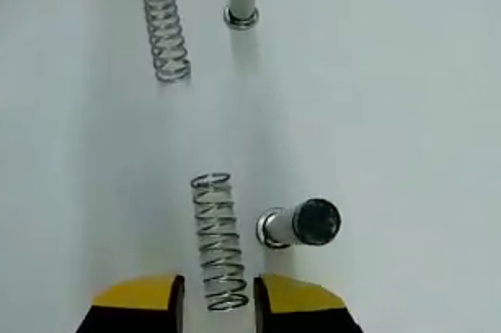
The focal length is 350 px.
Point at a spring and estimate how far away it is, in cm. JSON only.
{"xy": [211, 188], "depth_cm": 14.1}
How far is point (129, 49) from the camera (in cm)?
16.5
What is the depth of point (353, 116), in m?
0.153
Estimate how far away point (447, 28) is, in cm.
17.7
